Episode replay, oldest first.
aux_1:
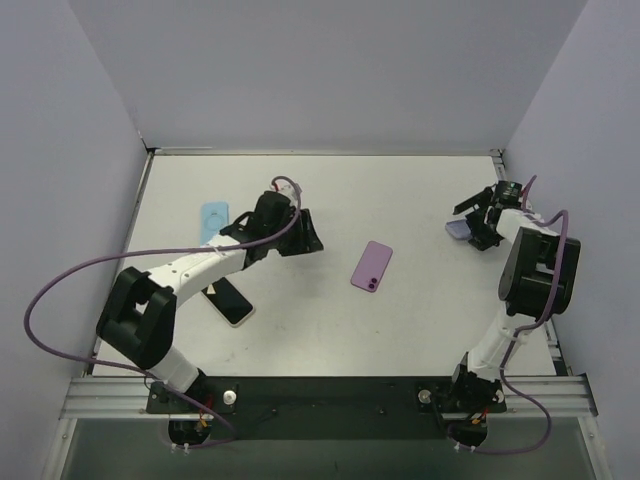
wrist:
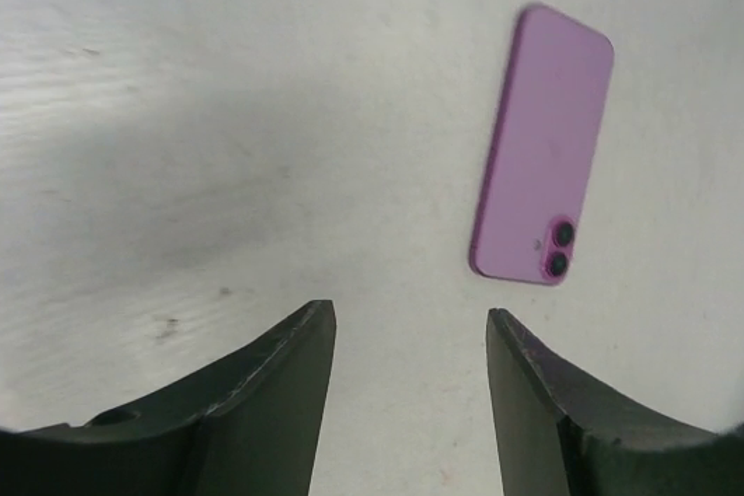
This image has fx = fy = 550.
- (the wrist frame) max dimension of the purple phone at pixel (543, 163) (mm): 147
